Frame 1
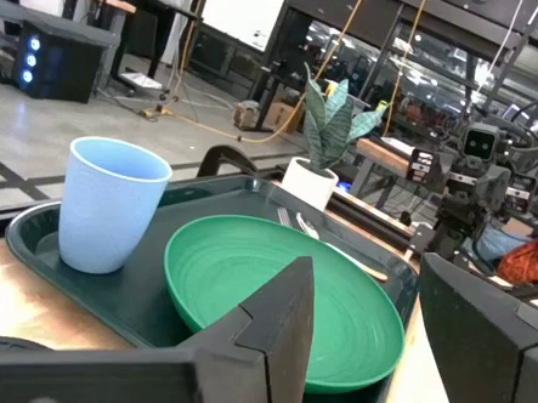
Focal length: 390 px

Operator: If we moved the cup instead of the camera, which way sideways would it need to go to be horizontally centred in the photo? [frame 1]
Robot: right
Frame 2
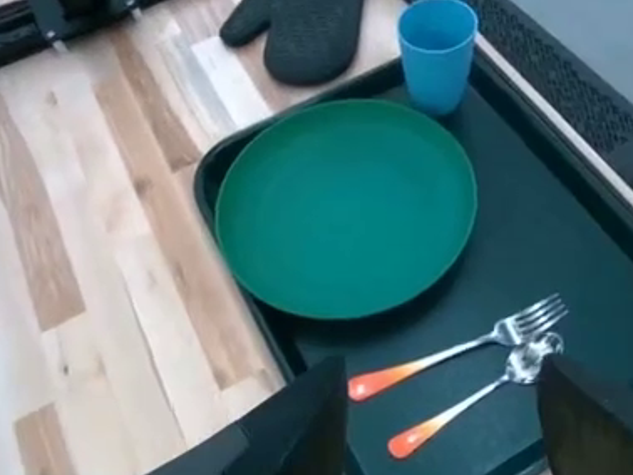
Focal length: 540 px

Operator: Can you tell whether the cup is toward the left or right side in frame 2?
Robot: right
